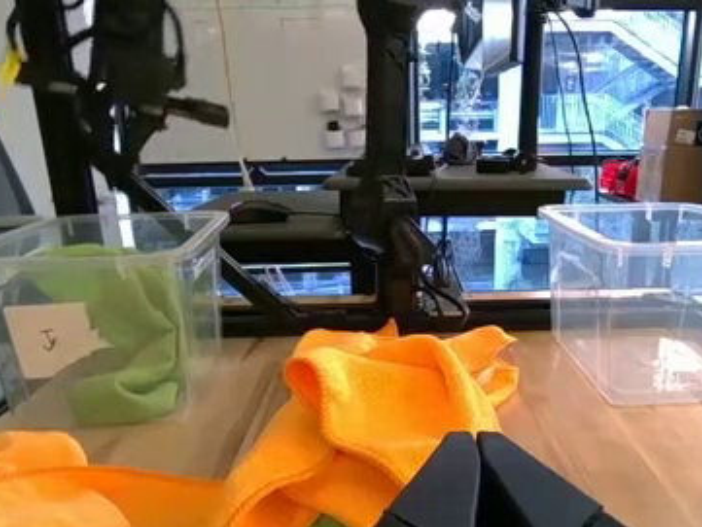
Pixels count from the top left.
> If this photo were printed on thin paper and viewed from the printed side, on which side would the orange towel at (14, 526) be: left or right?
Left.
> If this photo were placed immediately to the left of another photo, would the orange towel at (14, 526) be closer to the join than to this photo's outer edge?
No.
